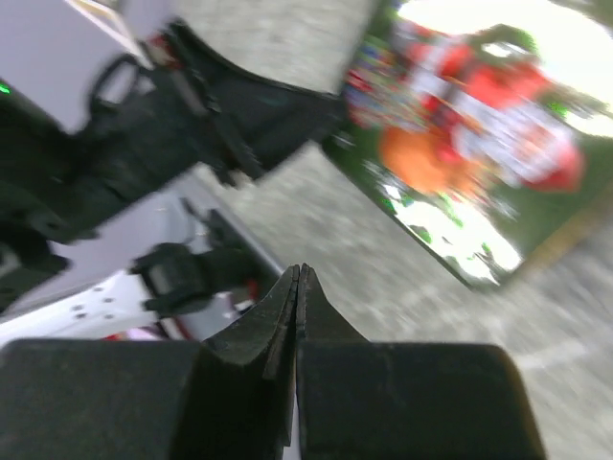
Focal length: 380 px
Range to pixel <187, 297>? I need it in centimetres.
Pixel <187, 297> lies at roughly 44.9 cm from the camera.
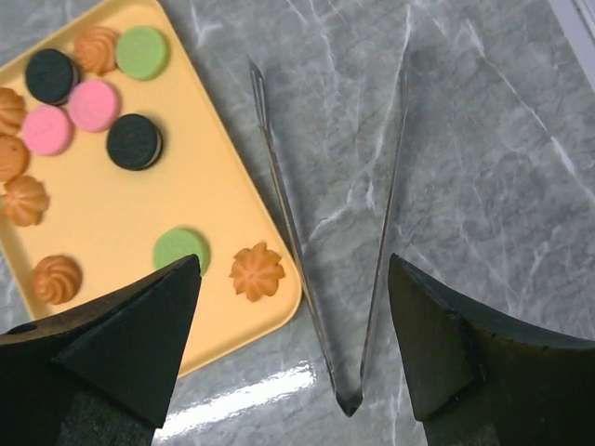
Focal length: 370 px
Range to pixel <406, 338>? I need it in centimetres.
Pixel <406, 338> lies at roughly 12.1 cm from the camera.
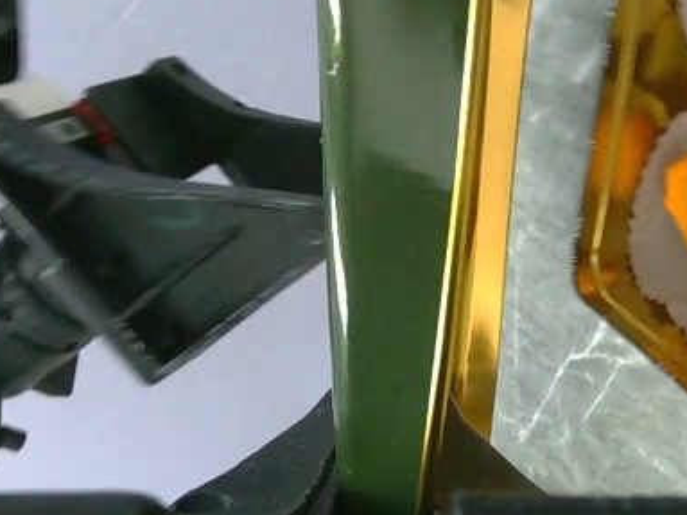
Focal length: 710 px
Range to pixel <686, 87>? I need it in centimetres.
Pixel <686, 87> lies at roughly 24.4 cm from the camera.
